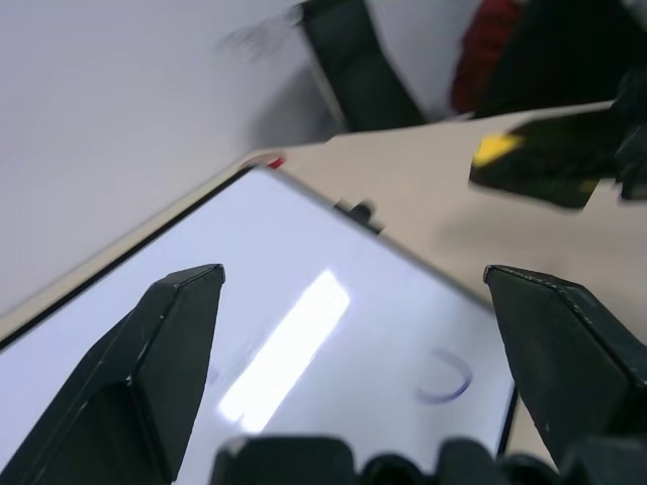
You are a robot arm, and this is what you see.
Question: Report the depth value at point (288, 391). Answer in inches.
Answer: 7.1 in

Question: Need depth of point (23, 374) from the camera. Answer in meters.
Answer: 0.160 m

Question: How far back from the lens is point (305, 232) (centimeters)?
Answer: 24.3 cm

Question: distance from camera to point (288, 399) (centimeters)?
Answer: 17.9 cm

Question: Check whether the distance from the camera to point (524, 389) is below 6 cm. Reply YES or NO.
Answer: NO

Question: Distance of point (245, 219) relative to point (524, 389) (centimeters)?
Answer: 18.4 cm

